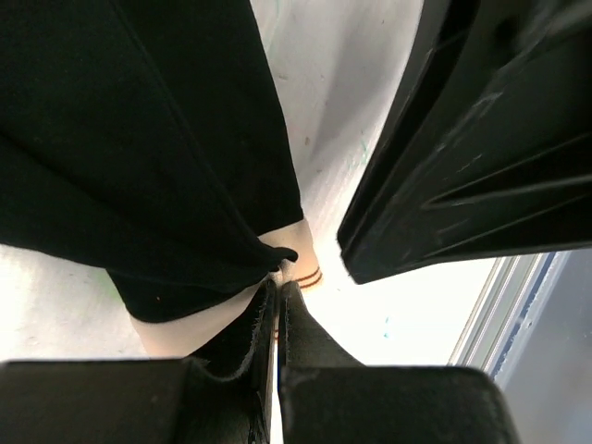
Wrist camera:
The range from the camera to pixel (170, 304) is 13.5 centimetres.
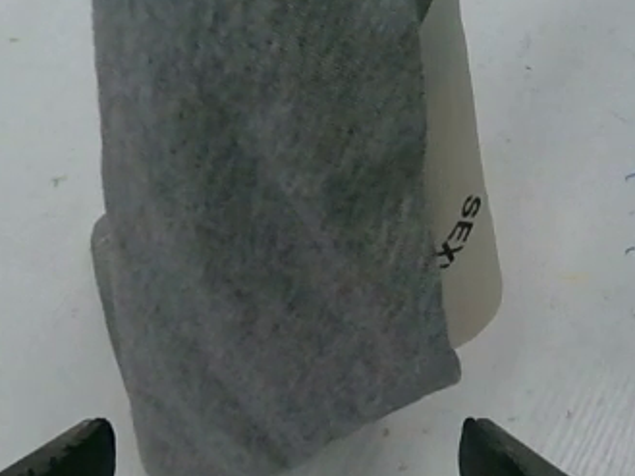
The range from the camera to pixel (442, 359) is 15.2 centimetres.
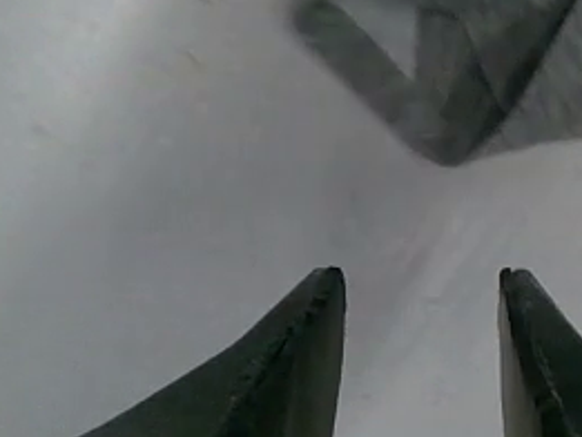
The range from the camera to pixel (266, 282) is 18.1 centimetres.
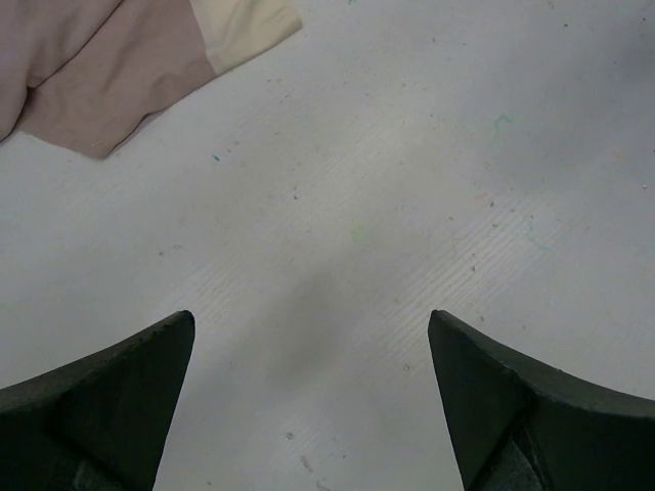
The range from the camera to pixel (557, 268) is 29.5 centimetres.
